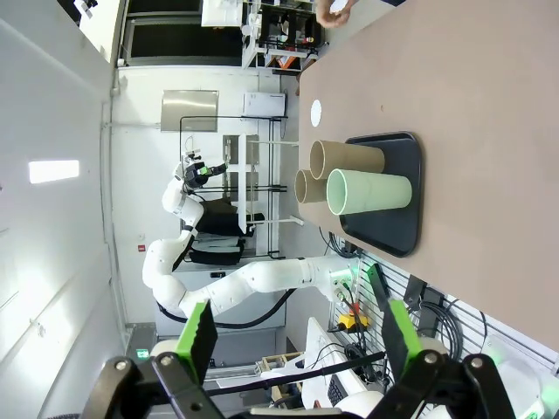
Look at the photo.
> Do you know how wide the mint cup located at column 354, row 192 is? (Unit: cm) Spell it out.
seven centimetres
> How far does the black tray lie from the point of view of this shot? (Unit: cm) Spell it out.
sixty-eight centimetres
